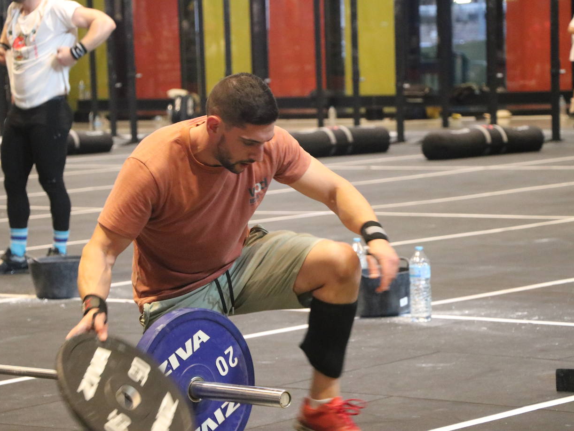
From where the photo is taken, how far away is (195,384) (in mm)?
3024

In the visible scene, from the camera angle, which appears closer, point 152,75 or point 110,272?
point 110,272

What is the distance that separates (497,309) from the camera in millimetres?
5025

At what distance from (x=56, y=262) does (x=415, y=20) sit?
15.2 meters

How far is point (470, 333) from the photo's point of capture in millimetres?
4598

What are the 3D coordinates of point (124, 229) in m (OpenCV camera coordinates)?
(-0.46, 0.04, 3.02)

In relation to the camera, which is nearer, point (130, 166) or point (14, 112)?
point (130, 166)

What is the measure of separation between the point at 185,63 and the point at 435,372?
18.6 meters

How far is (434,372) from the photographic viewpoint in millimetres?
3987

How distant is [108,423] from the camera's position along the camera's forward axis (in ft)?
8.80

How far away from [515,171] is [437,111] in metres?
8.88

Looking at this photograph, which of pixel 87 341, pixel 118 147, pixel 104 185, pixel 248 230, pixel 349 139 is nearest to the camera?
pixel 87 341

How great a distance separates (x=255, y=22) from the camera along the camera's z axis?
20716mm

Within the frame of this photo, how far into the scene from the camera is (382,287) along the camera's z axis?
3.01 metres

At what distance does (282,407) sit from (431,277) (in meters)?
3.04

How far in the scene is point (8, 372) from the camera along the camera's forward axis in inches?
121

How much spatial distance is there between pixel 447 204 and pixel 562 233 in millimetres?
1768

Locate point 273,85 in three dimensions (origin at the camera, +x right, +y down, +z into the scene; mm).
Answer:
(-265, -2614, 21421)

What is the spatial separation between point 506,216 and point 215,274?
5026mm

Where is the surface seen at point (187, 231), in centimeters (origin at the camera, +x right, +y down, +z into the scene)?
(-30, 5, 321)

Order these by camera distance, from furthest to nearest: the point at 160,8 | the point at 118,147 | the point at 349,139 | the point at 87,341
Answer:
the point at 160,8 > the point at 118,147 > the point at 349,139 > the point at 87,341

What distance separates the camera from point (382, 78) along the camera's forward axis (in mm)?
19901

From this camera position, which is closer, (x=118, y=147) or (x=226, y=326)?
(x=226, y=326)
